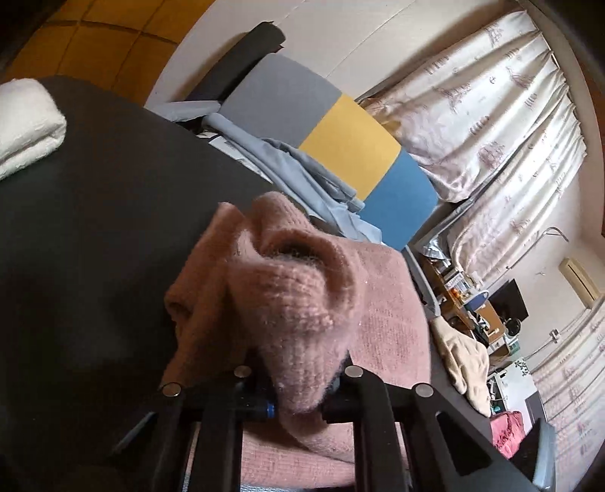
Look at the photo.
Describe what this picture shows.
A black gripper handles a pink knitted item on a dark surface in a room with patterned curtains, other folded fabrics, a grey, yellow and blue panel, and a cluttered desk in the background.
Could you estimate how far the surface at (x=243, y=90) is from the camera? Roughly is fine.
Approx. 728 mm
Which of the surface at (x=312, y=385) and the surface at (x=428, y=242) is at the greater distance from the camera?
The surface at (x=428, y=242)
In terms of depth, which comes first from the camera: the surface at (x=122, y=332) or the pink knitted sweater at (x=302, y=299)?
The pink knitted sweater at (x=302, y=299)
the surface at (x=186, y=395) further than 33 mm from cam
Yep
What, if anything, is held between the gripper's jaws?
The gripper is pinching a bunched-up fold of pink knitted fabric.
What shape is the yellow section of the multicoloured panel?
Roughly rectangular
